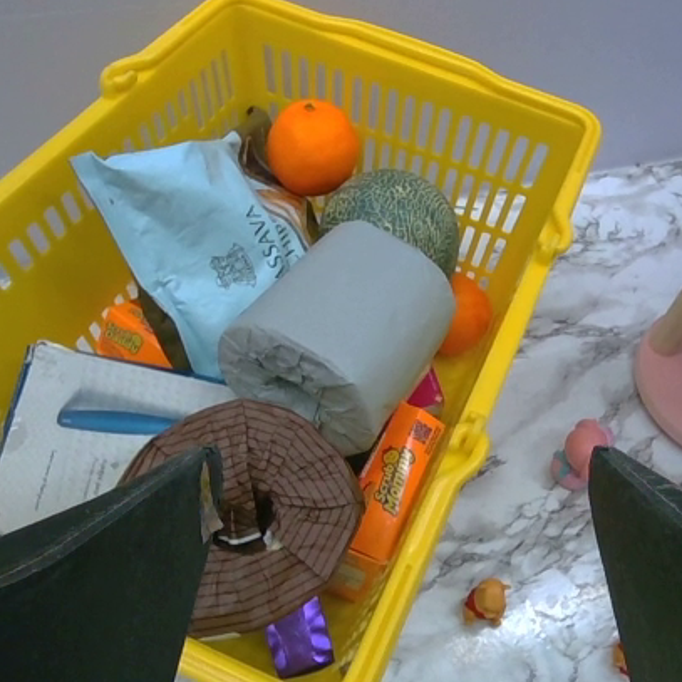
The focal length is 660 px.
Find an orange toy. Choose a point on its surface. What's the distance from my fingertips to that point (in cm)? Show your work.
Where the fingertips would meet: at (402, 461), depth ≈ 14.9 cm
Orange toy: at (312, 144), depth ≈ 51.5 cm
Ahead = object depth - fingertip depth = 51.5 - 14.9 = 36.6 cm
Right of the fingertips ≈ -8.6 cm
Down from the fingertips ≈ -20.2 cm
Straight-line distance = √(ahead² + right² + down²) = √(36.6² + (-8.6)² + (-20.2)²) = 42.7 cm
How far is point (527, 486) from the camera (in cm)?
58.2
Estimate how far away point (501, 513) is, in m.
0.565
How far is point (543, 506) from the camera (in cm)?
57.4
